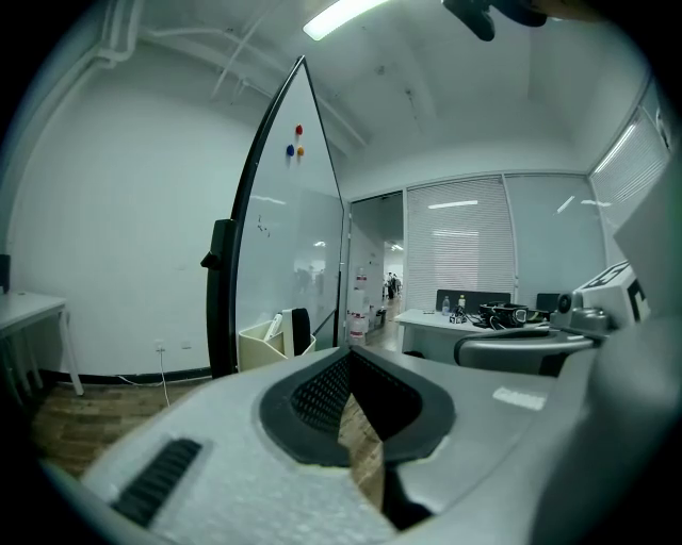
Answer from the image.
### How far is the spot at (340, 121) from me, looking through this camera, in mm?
~1969 mm

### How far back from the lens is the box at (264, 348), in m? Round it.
~0.20 m

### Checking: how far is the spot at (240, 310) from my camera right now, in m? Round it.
~0.22 m

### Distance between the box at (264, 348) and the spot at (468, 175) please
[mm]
~2399 mm

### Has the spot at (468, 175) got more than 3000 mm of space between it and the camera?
no

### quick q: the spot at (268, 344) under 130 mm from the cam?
no

